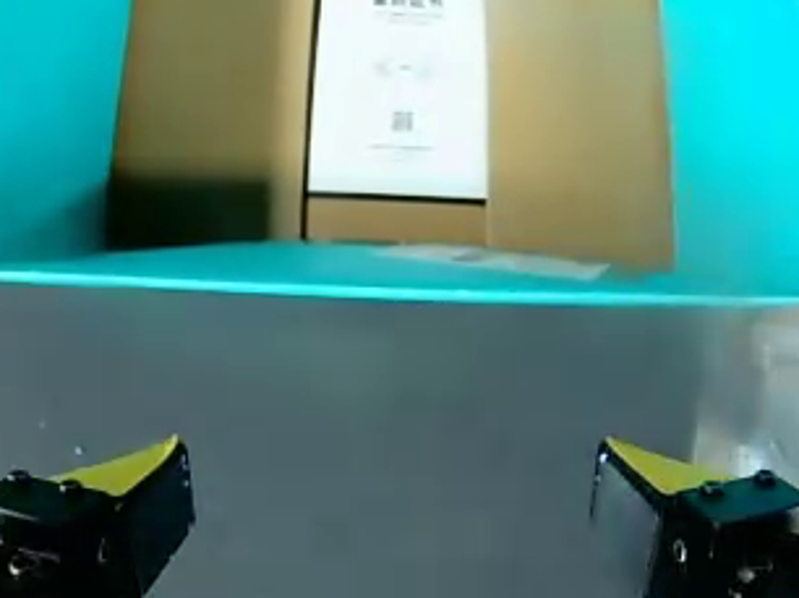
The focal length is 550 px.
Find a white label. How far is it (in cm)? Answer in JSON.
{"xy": [403, 71], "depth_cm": 34.4}
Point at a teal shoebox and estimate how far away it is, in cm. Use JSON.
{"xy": [53, 35], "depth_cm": 24.7}
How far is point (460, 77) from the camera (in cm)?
34.4
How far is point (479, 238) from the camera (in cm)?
34.5
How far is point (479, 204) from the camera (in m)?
0.344
